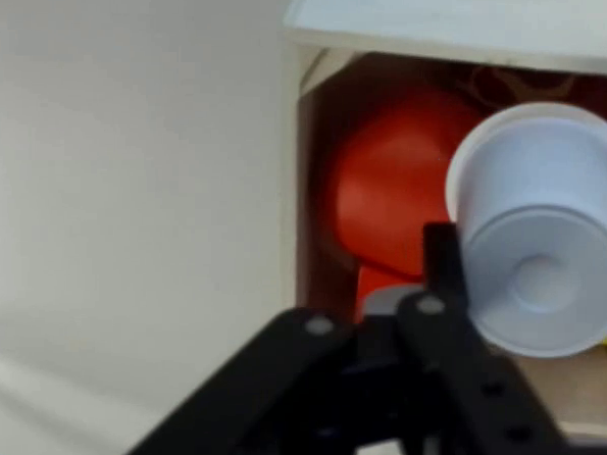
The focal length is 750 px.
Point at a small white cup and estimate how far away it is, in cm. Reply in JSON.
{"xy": [542, 181], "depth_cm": 15.8}
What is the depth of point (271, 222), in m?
0.284
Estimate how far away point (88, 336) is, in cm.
32.5
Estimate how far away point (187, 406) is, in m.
0.100
